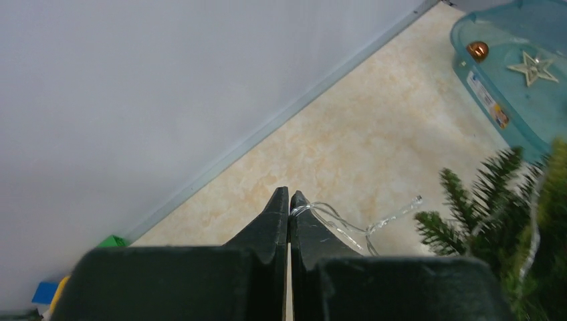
Question: closest to cam between the spot at 332,25 and the spot at 43,243? Tell me briefly.
Answer: the spot at 43,243

Question: what's the real distance the spot at 332,25 to the spot at 297,59
Answer in m. Tell me briefly.
Answer: roughly 0.100 m

Question: I'd like the distance from the camera to the spot at 112,133. Answer in m. Tell me briefly.
Answer: Estimated at 0.417 m.

Question: What's the distance from my viewpoint to the spot at 521,90? Answer in m. Tell me briefly.
Answer: Its depth is about 0.586 m.

Question: From where this photo was taken, how far away is the spot at 297,59? Answer in m. Tell me briefly.
Answer: Roughly 0.586 m from the viewpoint.

Question: From the camera, how far is the spot at 263,202? Answer in m. Tell me briefly.
Answer: Close to 0.553 m.

Question: What's the distance to the spot at 27,34 from the camera position? Answer in m. Tell me briefly.
Answer: Approximately 0.286 m.

Question: Tell me the distance between the spot at 263,202 and the spot at 27,34. Answer in m. Tell me briefly.
Answer: Around 0.399 m.

